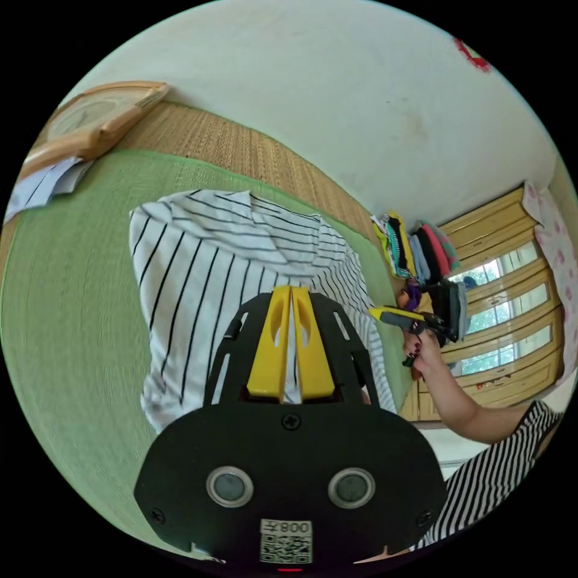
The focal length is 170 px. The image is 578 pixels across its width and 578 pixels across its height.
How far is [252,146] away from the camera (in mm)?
405

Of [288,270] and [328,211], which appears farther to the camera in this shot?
[328,211]

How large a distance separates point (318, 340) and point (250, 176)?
0.438 metres

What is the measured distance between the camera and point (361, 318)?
1.539 ft

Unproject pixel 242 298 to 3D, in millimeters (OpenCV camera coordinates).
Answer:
(-75, 8, 256)

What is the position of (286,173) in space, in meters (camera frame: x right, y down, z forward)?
(-0.018, -0.388, 0.472)

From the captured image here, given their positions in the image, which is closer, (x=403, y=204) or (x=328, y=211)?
(x=328, y=211)

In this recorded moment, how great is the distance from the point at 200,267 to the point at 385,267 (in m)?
0.941

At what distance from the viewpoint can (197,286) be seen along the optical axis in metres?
0.216

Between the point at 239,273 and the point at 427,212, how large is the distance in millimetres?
1620

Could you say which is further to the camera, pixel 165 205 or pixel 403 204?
pixel 403 204

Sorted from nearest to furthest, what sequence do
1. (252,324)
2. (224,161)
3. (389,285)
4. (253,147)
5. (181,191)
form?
(252,324) < (181,191) < (224,161) < (253,147) < (389,285)

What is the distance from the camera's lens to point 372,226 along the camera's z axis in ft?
3.168

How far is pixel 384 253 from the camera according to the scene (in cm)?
95.7

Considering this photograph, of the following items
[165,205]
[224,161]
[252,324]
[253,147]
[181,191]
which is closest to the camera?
[252,324]

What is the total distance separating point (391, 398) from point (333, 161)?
1.051 meters

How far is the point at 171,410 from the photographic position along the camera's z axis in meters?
0.145

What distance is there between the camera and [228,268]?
0.837 ft

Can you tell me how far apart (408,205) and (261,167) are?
1176 millimetres

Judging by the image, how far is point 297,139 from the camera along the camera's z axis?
532mm

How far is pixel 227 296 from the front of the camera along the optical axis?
242mm

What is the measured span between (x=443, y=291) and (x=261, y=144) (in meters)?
1.438

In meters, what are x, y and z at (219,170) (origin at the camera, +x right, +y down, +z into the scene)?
(-0.162, -0.275, 0.302)
